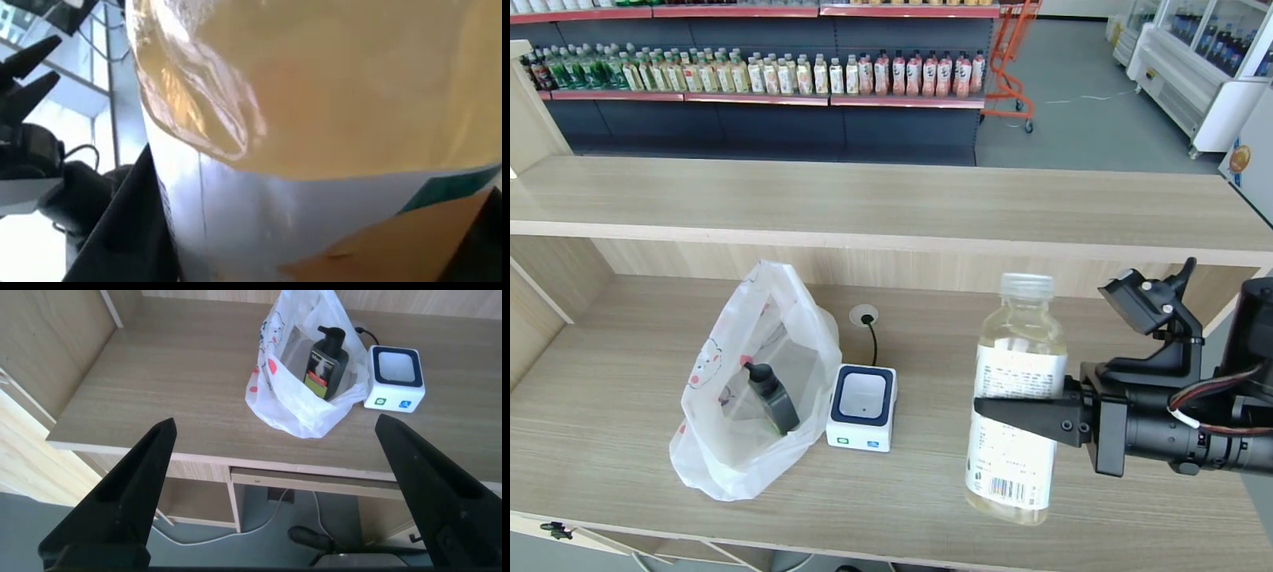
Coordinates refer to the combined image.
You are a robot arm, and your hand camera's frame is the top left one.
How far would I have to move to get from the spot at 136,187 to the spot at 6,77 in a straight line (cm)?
About 47.0 centimeters.
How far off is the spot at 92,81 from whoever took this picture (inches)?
About 116.1 inches.
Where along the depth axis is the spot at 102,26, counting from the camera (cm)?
About 323.2 centimeters.
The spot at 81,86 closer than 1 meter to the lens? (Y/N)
N.
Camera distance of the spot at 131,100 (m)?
About 2.723 meters.
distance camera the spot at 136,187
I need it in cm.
About 9.6 centimeters.
